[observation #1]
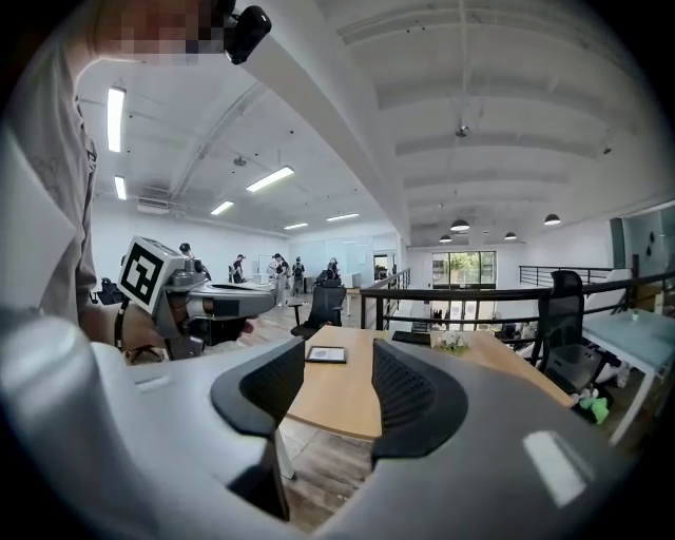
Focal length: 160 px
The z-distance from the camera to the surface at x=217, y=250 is five hundred six centimetres.
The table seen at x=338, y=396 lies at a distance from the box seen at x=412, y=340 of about forty-eight centimetres.
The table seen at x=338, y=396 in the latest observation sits forty-nine centimetres from the camera.
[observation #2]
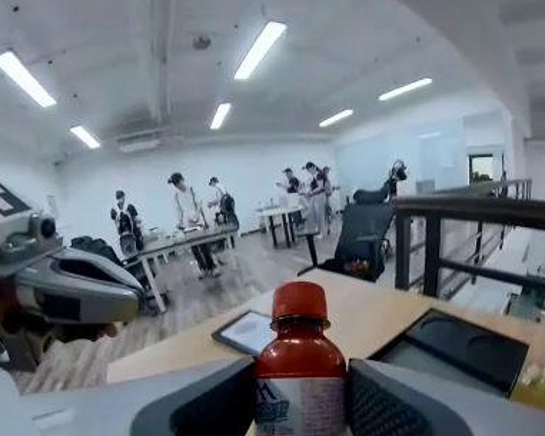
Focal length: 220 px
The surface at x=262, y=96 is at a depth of five hundred forty-eight centimetres.
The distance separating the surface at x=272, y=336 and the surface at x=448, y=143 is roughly five hundred fifty-five centimetres.
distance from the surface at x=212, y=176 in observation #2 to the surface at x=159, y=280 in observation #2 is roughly three hundred thirty-six centimetres
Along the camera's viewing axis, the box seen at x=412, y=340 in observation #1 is seventy-five centimetres out.
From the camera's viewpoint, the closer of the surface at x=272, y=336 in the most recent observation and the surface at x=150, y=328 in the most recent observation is the surface at x=272, y=336 in the most recent observation.
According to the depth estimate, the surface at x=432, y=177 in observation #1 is three hundred eighty-four centimetres from the camera.
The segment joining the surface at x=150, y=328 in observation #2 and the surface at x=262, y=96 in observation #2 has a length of five hundred sixty centimetres.
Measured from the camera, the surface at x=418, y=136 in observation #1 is two hundred fifty centimetres away.
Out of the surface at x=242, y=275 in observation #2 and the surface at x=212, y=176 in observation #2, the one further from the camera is the surface at x=212, y=176 in observation #2.
